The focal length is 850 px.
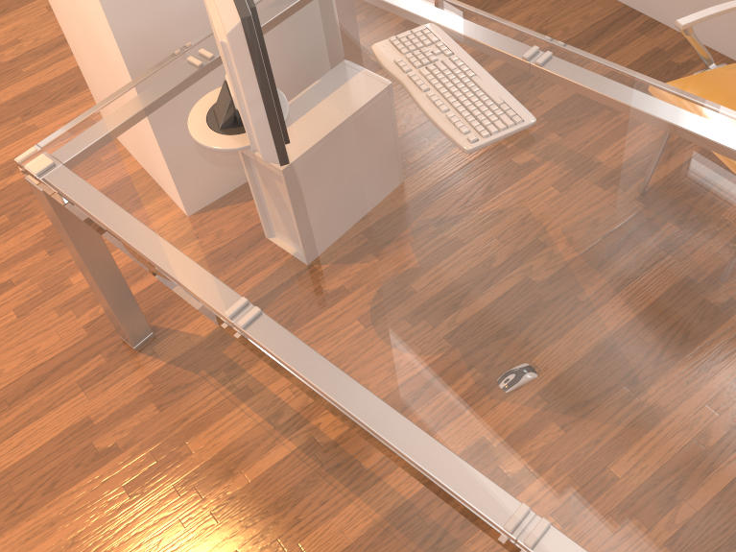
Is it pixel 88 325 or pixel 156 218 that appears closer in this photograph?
pixel 156 218

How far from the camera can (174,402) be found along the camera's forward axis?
8.04 ft

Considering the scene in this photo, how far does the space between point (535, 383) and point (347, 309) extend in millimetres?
387

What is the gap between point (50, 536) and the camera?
2.23m

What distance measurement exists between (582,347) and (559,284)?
0.48 ft

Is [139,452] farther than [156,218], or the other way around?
[139,452]

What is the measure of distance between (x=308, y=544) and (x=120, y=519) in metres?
0.51

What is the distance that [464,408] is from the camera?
58.0 inches

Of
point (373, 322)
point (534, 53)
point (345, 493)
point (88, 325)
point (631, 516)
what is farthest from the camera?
point (88, 325)

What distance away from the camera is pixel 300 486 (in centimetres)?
224

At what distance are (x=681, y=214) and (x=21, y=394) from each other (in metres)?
1.92

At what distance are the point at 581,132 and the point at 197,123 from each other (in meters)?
0.89

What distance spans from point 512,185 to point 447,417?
57 cm

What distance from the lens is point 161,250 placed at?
1.80 meters

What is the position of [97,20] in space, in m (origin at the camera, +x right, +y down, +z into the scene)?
(-0.76, -0.72, 2.39)

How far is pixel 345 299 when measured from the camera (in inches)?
65.2

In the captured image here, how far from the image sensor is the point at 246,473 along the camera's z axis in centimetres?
228

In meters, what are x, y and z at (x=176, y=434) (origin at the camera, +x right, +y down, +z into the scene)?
(-0.54, 0.44, 2.38)

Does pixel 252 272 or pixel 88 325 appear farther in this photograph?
pixel 88 325

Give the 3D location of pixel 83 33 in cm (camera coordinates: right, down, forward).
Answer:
(-88, -75, 265)

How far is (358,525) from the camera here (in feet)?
7.05

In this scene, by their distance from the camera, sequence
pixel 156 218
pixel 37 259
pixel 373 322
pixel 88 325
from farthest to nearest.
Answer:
pixel 37 259 → pixel 88 325 → pixel 156 218 → pixel 373 322

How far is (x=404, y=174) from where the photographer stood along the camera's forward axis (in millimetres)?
1857
